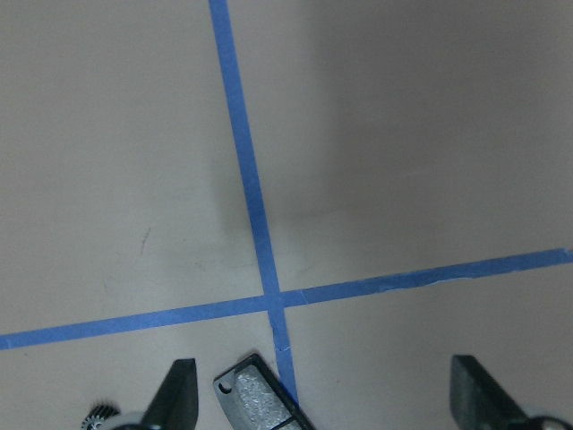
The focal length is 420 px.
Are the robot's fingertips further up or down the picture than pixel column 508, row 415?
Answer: up
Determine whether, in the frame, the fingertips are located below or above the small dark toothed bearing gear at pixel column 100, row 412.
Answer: above
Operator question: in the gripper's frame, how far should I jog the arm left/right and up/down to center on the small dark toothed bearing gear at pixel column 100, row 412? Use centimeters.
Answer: 13.2 cm to the left / 7.8 cm down
